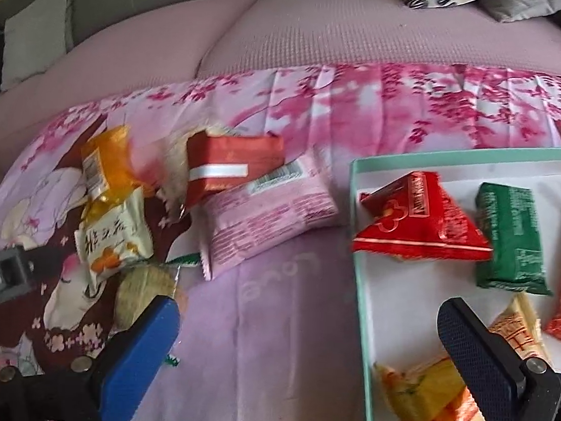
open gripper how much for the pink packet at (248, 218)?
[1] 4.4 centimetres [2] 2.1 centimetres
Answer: [1] 4.4 centimetres
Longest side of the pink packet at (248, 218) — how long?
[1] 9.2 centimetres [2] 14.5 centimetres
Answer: [1] 9.2 centimetres
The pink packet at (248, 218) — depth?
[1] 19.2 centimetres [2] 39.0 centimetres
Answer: [1] 19.2 centimetres
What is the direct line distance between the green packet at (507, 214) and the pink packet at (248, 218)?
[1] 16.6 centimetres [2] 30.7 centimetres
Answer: [1] 16.6 centimetres
